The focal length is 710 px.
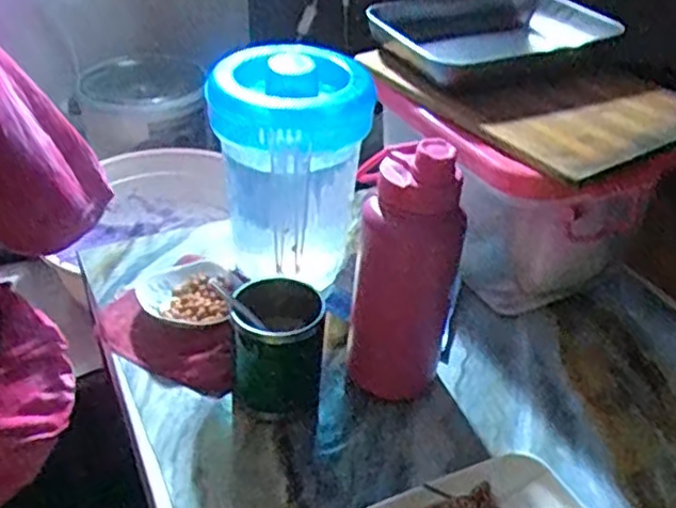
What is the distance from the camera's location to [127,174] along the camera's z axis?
46.92 inches

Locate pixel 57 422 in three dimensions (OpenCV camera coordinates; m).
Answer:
(-0.246, 0.147, 0.626)

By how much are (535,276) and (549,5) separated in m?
0.37

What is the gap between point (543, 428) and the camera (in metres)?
0.67

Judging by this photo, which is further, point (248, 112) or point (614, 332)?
point (614, 332)

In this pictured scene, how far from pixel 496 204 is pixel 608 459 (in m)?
0.29

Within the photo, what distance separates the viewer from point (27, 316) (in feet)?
2.06

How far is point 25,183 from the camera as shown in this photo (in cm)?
62.1

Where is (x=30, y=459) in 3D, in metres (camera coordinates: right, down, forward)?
(-0.259, 0.172, 0.600)

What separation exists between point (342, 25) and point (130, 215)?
0.74 metres

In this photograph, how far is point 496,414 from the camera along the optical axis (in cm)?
68.6

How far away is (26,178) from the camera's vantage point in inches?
24.32

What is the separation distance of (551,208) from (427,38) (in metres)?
0.27

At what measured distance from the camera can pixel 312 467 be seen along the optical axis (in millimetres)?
620

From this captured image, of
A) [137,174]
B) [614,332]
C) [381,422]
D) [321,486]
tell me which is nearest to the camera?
[321,486]

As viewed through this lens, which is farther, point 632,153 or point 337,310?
point 337,310

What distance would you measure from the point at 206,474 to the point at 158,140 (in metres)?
0.81

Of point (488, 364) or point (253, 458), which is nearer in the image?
point (253, 458)

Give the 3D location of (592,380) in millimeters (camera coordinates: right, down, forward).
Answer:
(256, 127, 718)

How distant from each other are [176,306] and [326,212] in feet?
0.62

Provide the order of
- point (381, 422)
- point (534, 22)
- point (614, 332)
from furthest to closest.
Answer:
point (534, 22), point (614, 332), point (381, 422)

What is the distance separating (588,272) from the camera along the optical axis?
790 millimetres

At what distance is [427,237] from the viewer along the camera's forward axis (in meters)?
0.61
